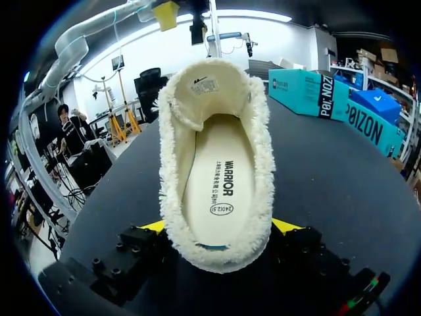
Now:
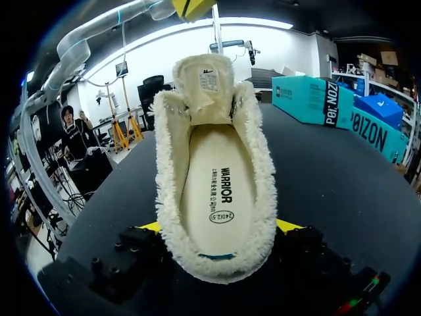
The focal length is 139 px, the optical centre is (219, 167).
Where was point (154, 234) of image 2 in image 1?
on the gripper
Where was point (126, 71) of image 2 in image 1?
[122, 64]
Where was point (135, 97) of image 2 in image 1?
[131, 90]
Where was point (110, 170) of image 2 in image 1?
[110, 164]
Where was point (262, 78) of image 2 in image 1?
[260, 70]
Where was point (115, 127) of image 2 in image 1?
[112, 120]
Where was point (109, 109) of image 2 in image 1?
[106, 103]
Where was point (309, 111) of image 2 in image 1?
[304, 103]
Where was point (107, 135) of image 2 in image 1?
[104, 129]
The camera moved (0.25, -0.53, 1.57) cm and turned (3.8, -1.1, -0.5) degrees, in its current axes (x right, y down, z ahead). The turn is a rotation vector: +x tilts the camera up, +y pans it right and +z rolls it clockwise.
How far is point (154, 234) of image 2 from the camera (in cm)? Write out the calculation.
In image 1: it moves with the camera, so can't triangulate
Estimated depth ≈ 6.9 cm
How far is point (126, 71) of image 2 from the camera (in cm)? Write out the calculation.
In image 1: (122, 64)
Lens distortion: too large to triangulate
Estimated depth ≈ 177.8 cm
